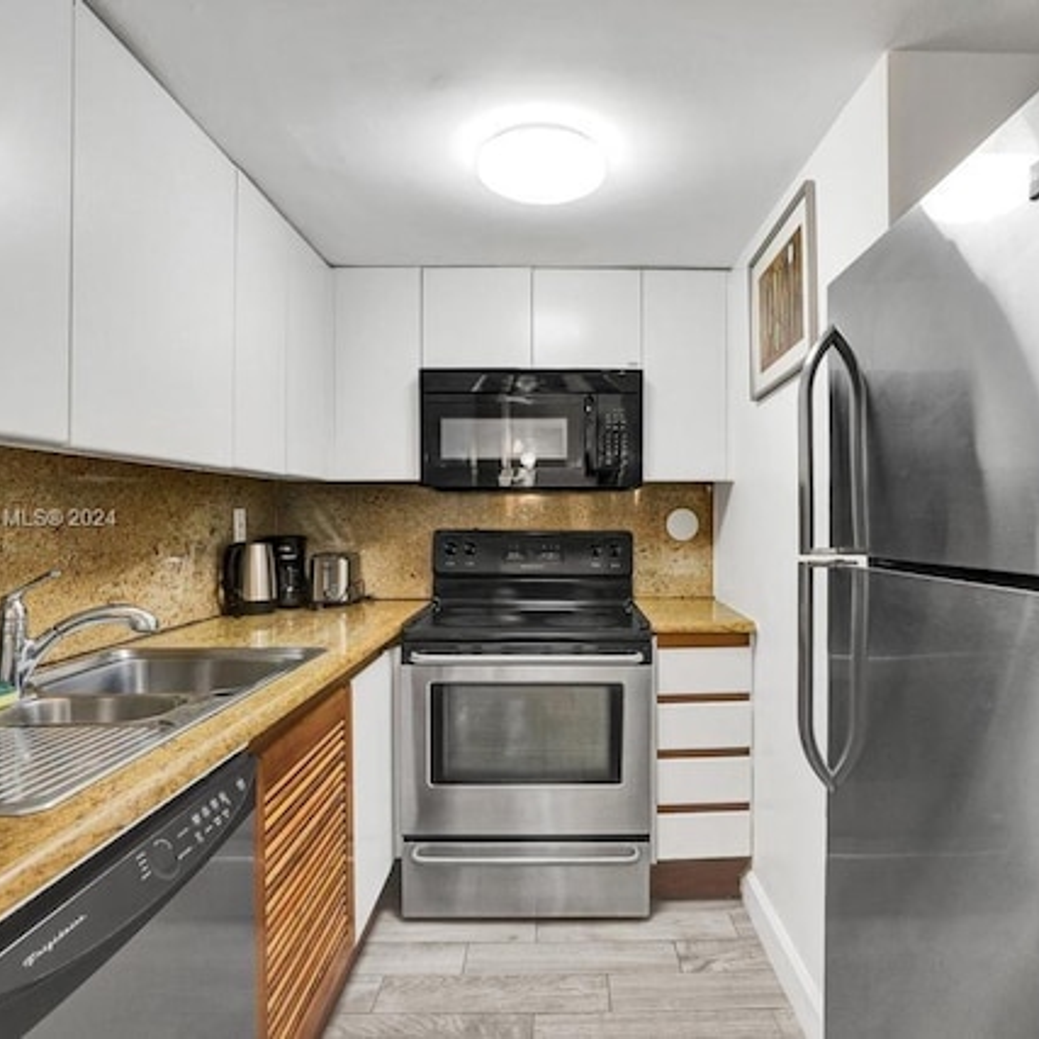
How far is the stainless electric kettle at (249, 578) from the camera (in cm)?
271.3
